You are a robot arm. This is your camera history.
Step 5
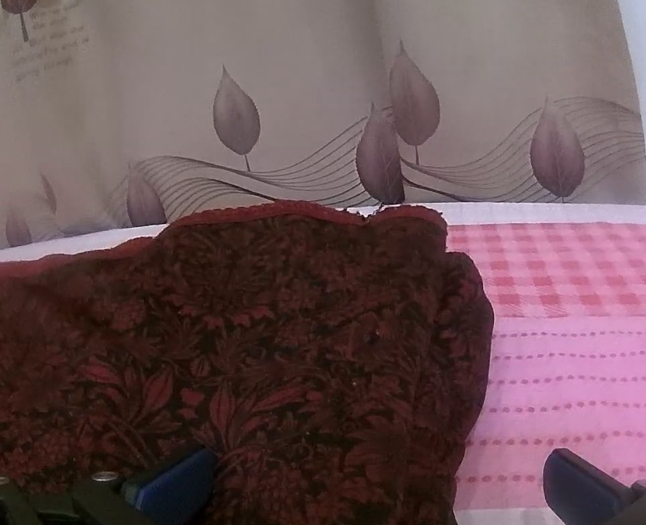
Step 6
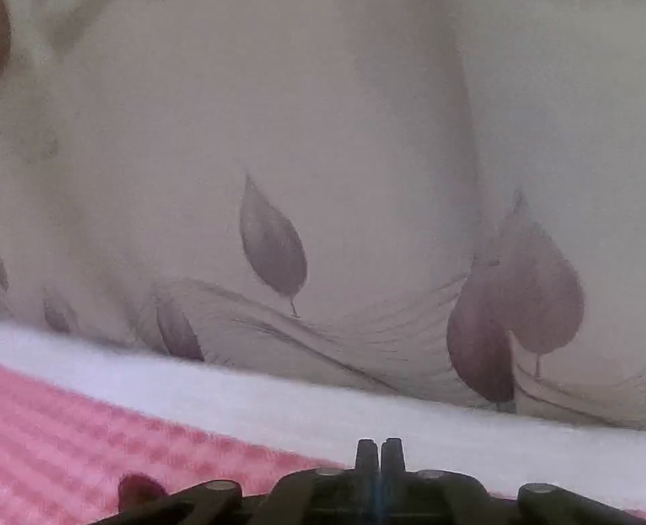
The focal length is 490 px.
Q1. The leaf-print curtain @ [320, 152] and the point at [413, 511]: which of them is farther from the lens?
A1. Looking at the leaf-print curtain @ [320, 152] and the point at [413, 511], the one further back is the leaf-print curtain @ [320, 152].

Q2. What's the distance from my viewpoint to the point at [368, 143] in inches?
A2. The distance between the lens and the point at [368, 143] is 11.6 inches.

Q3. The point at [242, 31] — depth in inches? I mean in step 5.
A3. Seen from the camera, the point at [242, 31] lies at a depth of 18.6 inches.

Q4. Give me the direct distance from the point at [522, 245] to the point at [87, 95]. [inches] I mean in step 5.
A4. The real-world distance between the point at [522, 245] and the point at [87, 95] is approximately 19.5 inches.

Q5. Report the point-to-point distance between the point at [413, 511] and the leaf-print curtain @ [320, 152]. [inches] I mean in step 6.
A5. Taking depth into account, the point at [413, 511] and the leaf-print curtain @ [320, 152] are 10.2 inches apart.

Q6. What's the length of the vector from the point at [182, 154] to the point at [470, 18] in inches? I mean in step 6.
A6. The direct distance between the point at [182, 154] and the point at [470, 18] works out to 9.1 inches.

